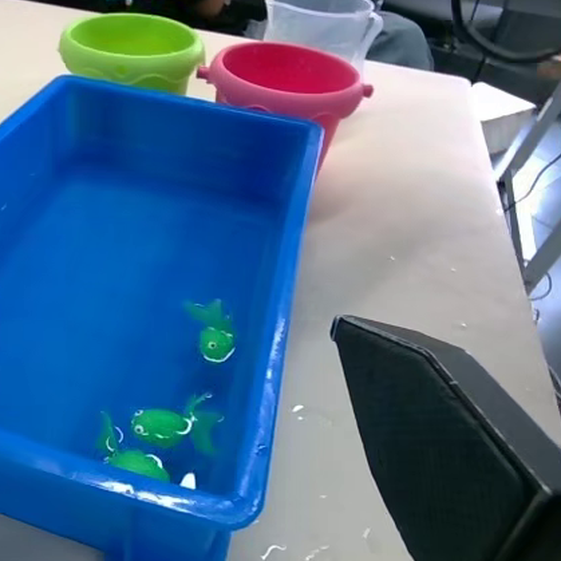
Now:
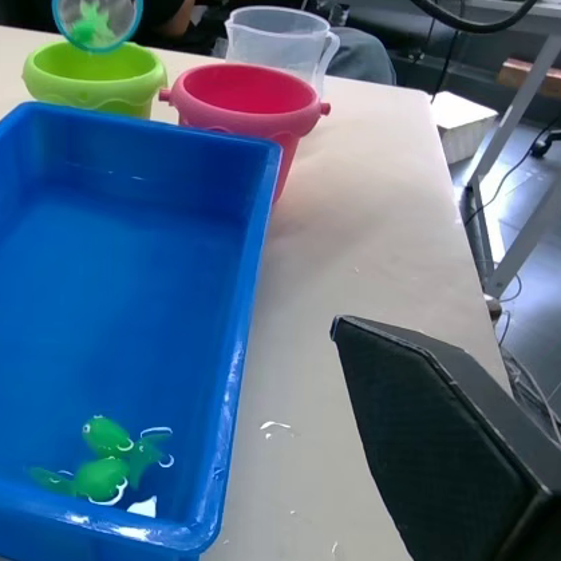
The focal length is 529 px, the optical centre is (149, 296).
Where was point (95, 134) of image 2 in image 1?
[132, 110]
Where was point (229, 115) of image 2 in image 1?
[270, 95]
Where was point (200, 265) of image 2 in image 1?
[234, 247]
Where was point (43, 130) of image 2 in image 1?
[79, 105]
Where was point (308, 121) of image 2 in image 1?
[350, 102]
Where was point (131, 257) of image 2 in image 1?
[165, 236]
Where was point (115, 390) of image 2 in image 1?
[149, 367]
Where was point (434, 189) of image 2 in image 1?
[474, 179]
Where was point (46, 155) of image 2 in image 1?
[81, 131]
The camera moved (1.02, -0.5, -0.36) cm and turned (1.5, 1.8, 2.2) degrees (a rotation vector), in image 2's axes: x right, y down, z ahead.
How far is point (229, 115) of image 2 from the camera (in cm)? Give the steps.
Match in image 1: (270, 95)
Lens distortion: small
With the camera's turn undone = (270, 95) rotated by (-1.5, -1.8, -2.2) degrees = (244, 108)
Disparity in x = 244 − 229 = 15 px
Pixels from centre = 244 − 149 = 95 px
Depth = (focal length × move right − pixels from centre × move ahead) ÷ disparity = (529 × 1.02 − 95 × (-0.36)) ÷ 15 = (539.58 − (-34.2)) ÷ 15 = 573.78 ÷ 15 = 38.3 cm
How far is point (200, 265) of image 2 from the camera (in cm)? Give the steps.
Match in image 1: (234, 247)
Lens distortion: small
With the camera's turn undone = (234, 247) rotated by (-1.5, -1.8, -2.2) degrees = (215, 258)
Disparity in x = 215 − 200 = 15 px
Pixels from centre = 215 − 149 = 66 px
Depth = (focal length × move right − pixels from centre × move ahead) ÷ disparity = (529 × 1.02 − 66 × (-0.36)) ÷ 15 = (539.58 − (-23.76)) ÷ 15 = 563.34 ÷ 15 = 37.6 cm
